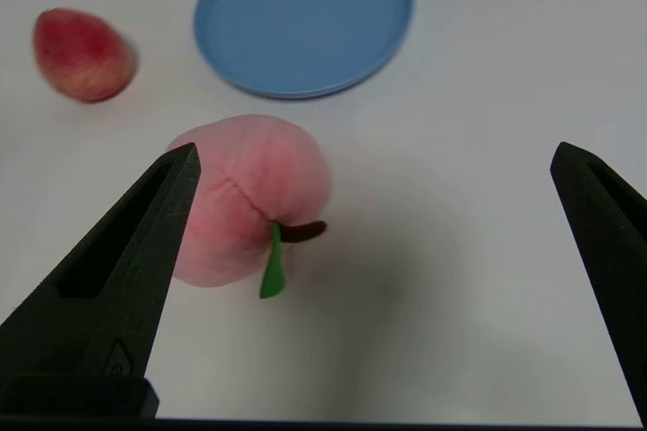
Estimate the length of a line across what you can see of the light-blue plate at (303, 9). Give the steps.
True size ≈ 19.6 cm
Edges: (194, 15), (410, 15)
Apparent size = 410 - 194 = 216 px
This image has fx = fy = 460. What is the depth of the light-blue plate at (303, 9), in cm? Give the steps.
Depth = focal length × true size / apparent size = 460 × 19.6 / 216 = 41.7 cm
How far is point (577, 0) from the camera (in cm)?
40.7
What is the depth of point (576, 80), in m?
0.37
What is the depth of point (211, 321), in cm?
31.4
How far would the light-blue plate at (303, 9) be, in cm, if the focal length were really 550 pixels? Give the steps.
Depth = focal length × true size / apparent size = 550 × 19.6 / 216 = 49.9 cm
